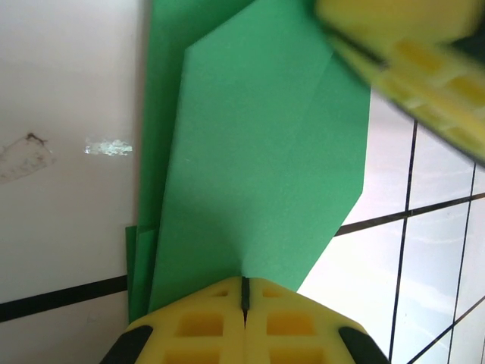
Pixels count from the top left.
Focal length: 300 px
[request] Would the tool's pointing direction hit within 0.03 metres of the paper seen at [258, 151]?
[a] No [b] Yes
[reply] [a] No
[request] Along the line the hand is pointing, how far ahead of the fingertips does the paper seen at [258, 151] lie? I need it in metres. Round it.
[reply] 0.01 metres
